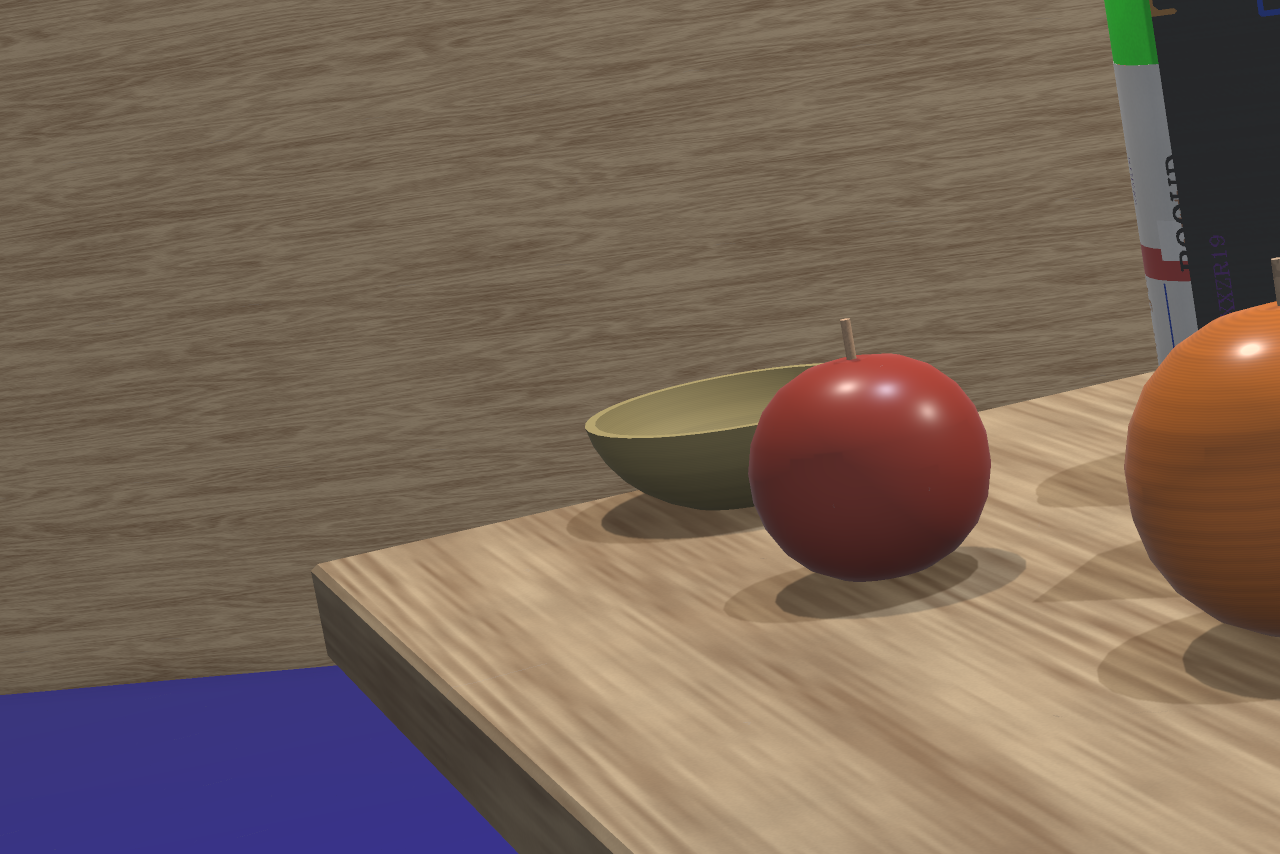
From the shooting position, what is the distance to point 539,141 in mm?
4337

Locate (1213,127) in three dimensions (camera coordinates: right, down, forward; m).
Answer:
(0.138, -0.072, 0.822)

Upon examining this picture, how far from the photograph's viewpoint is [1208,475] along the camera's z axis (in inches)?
28.12

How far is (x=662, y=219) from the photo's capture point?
4309 mm

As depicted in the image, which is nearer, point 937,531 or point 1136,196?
point 937,531

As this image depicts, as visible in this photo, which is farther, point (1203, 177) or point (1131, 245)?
point (1131, 245)

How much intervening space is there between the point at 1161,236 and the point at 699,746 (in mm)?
249

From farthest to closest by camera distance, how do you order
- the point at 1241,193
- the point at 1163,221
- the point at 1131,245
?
the point at 1131,245, the point at 1163,221, the point at 1241,193

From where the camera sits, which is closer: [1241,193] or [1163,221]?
[1241,193]

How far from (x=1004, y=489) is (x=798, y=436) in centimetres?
11.9

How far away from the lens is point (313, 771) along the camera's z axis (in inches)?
160.94

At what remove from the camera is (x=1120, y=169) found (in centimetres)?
411.0

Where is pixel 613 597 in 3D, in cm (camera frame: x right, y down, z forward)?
(-0.7, 4.5, 89.7)

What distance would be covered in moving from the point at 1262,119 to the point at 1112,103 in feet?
10.897

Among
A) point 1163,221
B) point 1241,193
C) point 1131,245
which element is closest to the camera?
point 1241,193

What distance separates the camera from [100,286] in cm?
458.3

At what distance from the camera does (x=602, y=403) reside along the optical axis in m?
4.392

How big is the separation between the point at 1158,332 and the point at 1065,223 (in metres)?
3.241

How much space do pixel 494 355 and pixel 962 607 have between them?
11.857 ft

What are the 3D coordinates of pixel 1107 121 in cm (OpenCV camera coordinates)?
(56.1, -36.6, 410.2)

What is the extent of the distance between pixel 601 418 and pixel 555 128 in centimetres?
334.4

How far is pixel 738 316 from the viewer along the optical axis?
14.129 ft

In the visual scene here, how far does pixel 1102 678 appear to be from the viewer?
740mm
